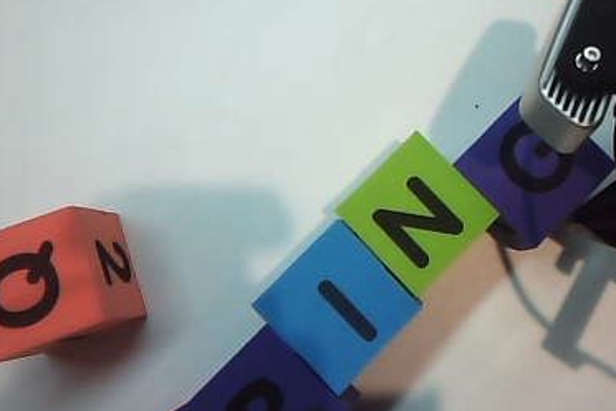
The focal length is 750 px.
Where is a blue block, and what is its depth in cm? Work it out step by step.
Location: (335, 305)
Endpoints: (294, 262), (380, 348)
Span in pixels = sqrt((380 - 294)**2 + (348 - 262)**2) = 122 px
Real span ~ 5.0 cm
Depth = focal length * real span / span in pixels = 750 * 5.0 / 122 = 30.7 cm
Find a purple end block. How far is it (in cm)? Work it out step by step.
Location: (534, 184)
Endpoints: (488, 130), (570, 212)
Span in pixels = sqrt((570 - 488)**2 + (212 - 130)**2) = 116 px
Real span ~ 4.8 cm
Depth = focal length * real span / span in pixels = 750 * 4.8 / 116 = 31.0 cm
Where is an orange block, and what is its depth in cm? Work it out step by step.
Location: (48, 277)
Endpoints: (28, 221), (67, 337)
Span in pixels = sqrt((67 - 28)**2 + (337 - 221)**2) = 122 px
Real span ~ 5.1 cm
Depth = focal length * real span / span in pixels = 750 * 5.1 / 122 = 31.4 cm
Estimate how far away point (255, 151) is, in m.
0.369
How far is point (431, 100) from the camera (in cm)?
37.3
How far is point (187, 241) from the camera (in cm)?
36.1
